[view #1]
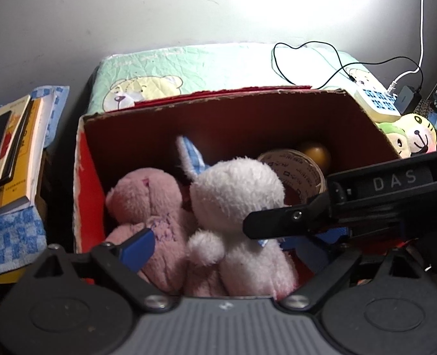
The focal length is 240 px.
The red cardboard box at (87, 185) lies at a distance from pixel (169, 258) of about 82 millimetres.
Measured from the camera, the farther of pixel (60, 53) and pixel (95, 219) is pixel (60, 53).
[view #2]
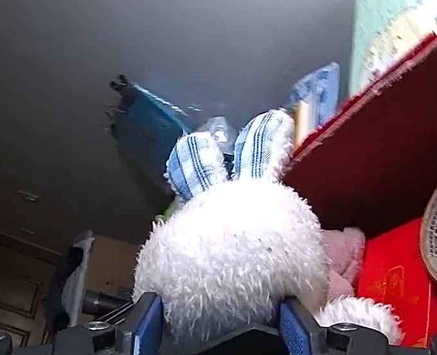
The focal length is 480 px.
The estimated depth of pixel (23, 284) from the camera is 2404 millimetres.
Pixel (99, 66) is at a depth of 945 millimetres.
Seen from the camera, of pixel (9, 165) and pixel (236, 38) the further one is pixel (9, 165).
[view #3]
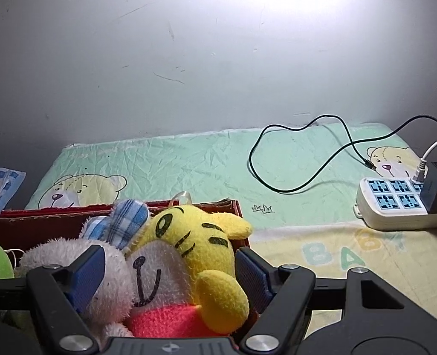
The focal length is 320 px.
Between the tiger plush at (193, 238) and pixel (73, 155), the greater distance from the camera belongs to pixel (73, 155).
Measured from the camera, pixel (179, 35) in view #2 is 813 millimetres away.
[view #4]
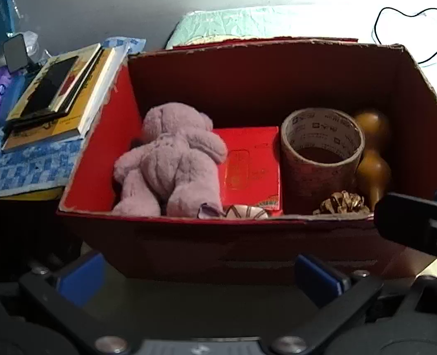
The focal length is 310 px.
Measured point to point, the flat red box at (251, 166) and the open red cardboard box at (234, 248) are 110 millimetres apart.
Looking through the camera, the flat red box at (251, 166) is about 286 millimetres away.
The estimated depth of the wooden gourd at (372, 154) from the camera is 288 millimetres.
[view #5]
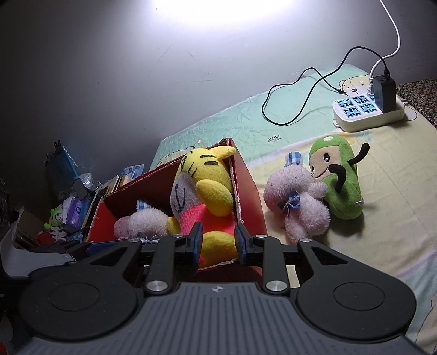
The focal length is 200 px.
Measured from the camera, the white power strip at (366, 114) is 309 millimetres away.
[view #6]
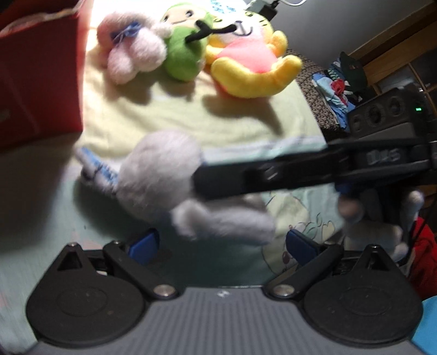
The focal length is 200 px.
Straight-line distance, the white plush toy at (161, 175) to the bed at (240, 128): 176 millimetres.
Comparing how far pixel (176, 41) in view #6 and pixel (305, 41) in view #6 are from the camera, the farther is pixel (305, 41) in view #6.
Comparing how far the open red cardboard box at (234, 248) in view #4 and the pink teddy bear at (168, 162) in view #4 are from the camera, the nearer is the open red cardboard box.
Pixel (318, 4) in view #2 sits 681 millimetres from the camera.
